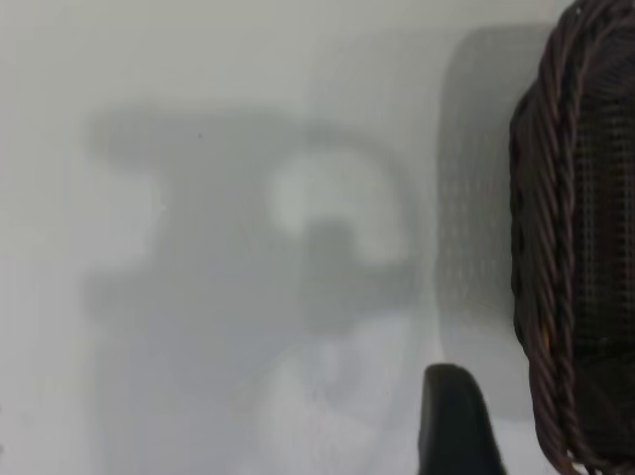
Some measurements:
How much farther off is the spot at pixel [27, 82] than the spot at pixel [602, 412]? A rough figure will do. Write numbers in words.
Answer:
Two hundred fifty-one millimetres.
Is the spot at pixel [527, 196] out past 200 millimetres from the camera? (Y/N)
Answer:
Y.
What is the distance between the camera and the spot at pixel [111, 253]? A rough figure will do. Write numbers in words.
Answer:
Three hundred sixty-seven millimetres.
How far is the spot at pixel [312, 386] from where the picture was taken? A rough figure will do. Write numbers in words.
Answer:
Three hundred eighty-three millimetres.
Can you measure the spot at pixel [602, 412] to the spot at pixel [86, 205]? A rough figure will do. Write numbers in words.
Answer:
Three hundred two millimetres.
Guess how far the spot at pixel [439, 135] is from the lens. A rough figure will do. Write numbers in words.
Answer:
Three hundred eighty-seven millimetres.
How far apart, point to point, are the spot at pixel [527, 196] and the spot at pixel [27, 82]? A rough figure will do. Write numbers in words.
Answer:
Two hundred forty-two millimetres.
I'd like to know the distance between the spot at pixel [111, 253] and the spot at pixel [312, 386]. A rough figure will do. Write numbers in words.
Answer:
One hundred twenty-two millimetres.
